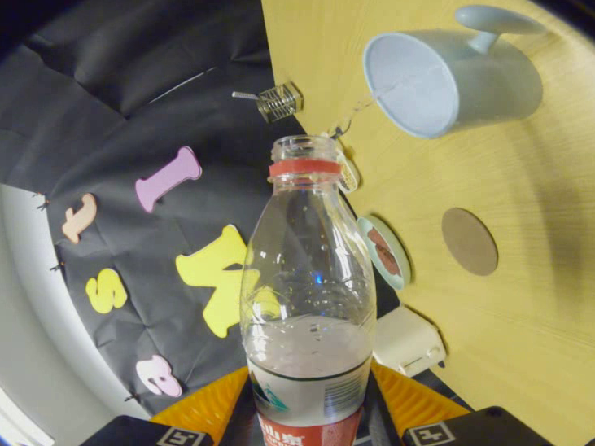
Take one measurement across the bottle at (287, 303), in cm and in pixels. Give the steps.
True size: about 5.5 cm
Endpoints: (240, 303), (375, 303)
Size in pixels = 375 - 240 = 135 px
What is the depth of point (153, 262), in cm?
81.1
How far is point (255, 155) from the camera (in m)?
0.795
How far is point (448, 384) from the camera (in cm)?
55.4
